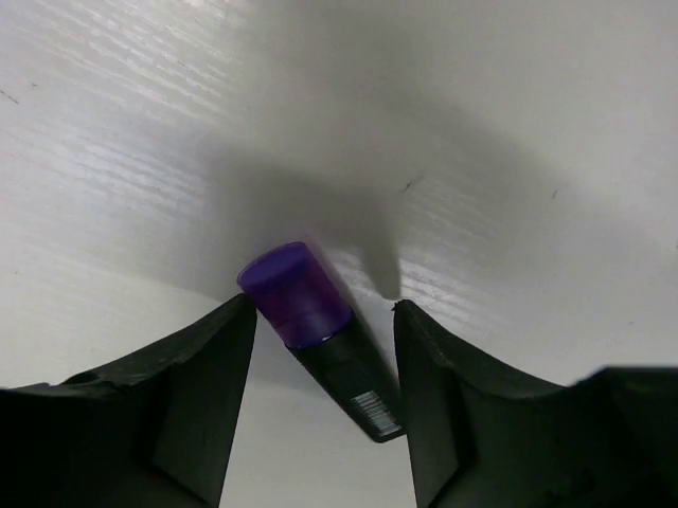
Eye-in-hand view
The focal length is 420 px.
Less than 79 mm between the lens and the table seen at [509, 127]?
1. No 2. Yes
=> 1
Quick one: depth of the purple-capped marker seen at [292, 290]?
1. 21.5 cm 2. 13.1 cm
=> 2
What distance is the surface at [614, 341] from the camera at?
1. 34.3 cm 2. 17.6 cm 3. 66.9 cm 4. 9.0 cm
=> 2
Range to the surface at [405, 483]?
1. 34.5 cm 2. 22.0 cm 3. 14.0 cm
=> 2
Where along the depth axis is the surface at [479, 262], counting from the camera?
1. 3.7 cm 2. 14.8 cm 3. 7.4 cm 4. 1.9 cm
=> 2
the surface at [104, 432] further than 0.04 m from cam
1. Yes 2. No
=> 1
